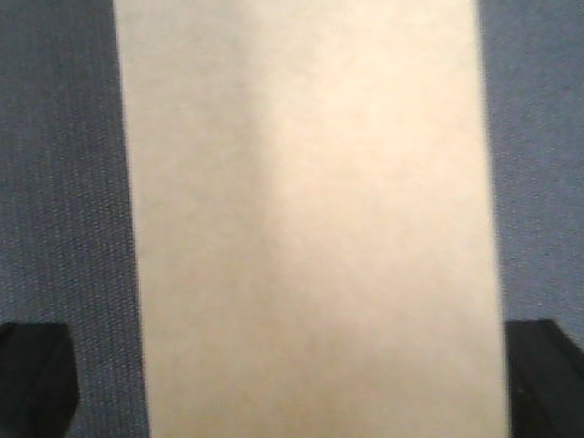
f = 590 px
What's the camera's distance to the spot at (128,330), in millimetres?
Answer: 228 mm
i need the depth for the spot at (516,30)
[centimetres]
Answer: 24.1 cm
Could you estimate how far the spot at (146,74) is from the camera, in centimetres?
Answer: 7.8 cm
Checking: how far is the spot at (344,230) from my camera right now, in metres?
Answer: 0.076 m
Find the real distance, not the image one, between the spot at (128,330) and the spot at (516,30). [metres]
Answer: 0.195 m
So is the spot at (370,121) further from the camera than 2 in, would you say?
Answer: yes
